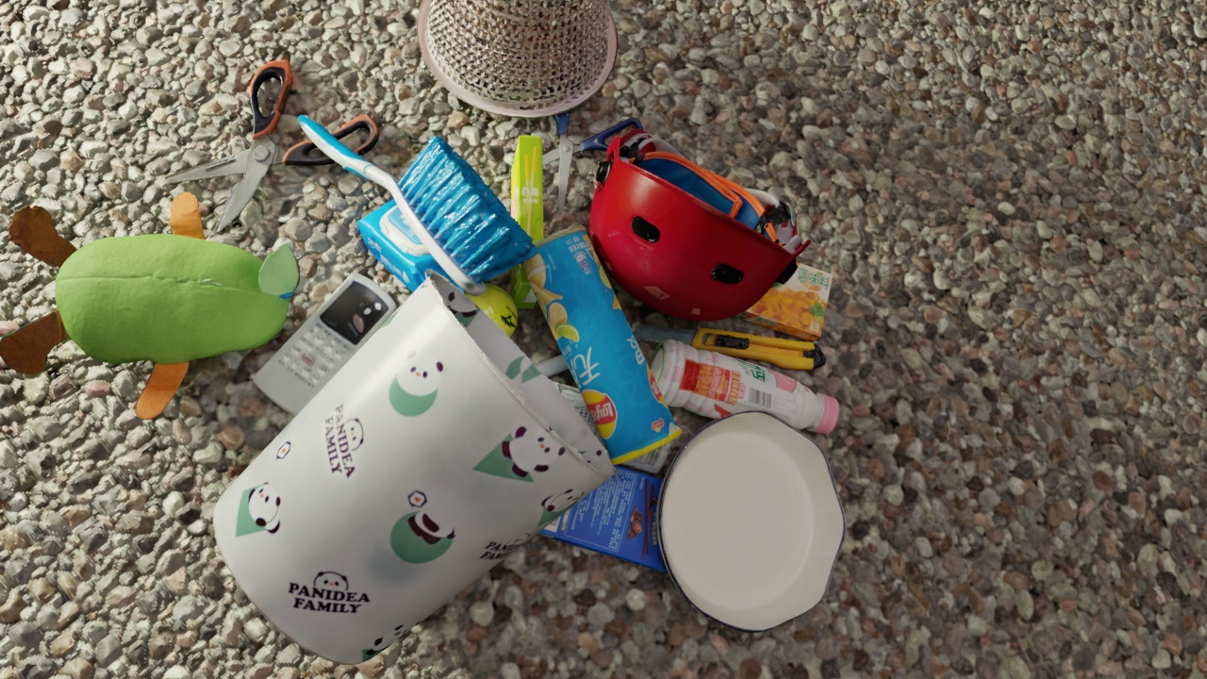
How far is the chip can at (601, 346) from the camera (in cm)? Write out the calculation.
Edge pixels: (547, 237), (648, 451)
Real size across the view ≈ 21.6 cm
Apparent size = √((648 - 547)² + (451 - 237)²) = 237 px
Focal length ≈ 870 px
Depth = focal length × real size / apparent size = 870 × 21.6 / 237 = 79.3 cm
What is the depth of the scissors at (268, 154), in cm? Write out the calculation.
Edge pixels: (279, 59), (176, 183)
Real size across the view ≈ 16.7 cm
Apparent size = √((279 - 176)² + (183 - 59)²) = 161 px
Depth = focal length × real size / apparent size = 870 × 16.7 / 161 = 90.2 cm
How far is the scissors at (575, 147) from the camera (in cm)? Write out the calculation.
Edge pixels: (511, 212), (640, 122)
Real size across the view ≈ 17.4 cm
Apparent size = √((640 - 511)² + (212 - 122)²) = 157 px
Depth = focal length × real size / apparent size = 870 × 17.4 / 157 = 96.4 cm
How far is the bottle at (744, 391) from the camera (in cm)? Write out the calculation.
Edge pixels: (650, 367), (837, 421)
Real size across the view ≈ 20.0 cm
Apparent size = √((837 - 650)² + (421 - 367)²) = 195 px
Depth = focal length × real size / apparent size = 870 × 20.0 / 195 = 89.2 cm
